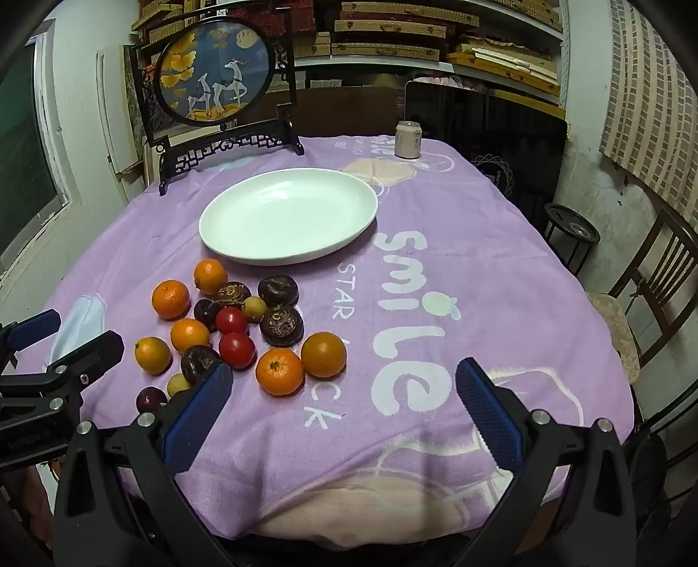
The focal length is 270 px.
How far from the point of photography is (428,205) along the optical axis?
1.341ft

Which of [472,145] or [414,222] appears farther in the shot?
[472,145]

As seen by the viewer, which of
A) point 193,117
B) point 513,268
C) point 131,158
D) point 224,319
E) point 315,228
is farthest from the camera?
point 131,158

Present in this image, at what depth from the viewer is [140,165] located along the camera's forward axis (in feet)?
3.863

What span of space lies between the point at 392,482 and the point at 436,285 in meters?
0.204

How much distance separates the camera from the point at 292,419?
0.599 feet

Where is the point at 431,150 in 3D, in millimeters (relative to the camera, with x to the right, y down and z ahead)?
(233, -365, 637)

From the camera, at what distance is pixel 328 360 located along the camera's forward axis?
19.8 cm

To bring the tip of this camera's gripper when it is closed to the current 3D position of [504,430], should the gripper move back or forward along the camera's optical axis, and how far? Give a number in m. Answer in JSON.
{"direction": "back", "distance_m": 0.065}

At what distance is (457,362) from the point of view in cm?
21.4

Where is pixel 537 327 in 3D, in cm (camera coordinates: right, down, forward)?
(20.2, 4.5, 22.7)

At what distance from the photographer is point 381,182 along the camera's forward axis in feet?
1.565

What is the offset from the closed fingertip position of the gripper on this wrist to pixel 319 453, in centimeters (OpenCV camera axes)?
(-2.0, 8.2, 3.2)

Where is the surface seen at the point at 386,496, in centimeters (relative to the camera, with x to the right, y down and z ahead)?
(2.7, 13.9, 13.5)

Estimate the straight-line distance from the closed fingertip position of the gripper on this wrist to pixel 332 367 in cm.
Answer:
7.5

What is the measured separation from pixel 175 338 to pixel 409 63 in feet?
4.736

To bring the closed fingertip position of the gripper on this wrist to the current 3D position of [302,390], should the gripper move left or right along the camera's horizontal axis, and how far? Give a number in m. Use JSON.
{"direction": "left", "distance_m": 0.036}

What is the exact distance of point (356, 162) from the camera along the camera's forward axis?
56.8 cm

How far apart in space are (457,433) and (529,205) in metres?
1.580

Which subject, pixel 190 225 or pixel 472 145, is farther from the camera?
pixel 472 145

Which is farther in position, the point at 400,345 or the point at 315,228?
the point at 315,228

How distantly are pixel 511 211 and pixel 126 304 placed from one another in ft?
1.988

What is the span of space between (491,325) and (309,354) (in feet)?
0.587

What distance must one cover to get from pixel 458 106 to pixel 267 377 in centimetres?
136.0

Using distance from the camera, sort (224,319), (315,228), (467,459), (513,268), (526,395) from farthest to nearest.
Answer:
1. (315,228)
2. (513,268)
3. (224,319)
4. (526,395)
5. (467,459)

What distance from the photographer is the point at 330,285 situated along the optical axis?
0.946ft

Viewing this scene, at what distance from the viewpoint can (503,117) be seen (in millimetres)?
981
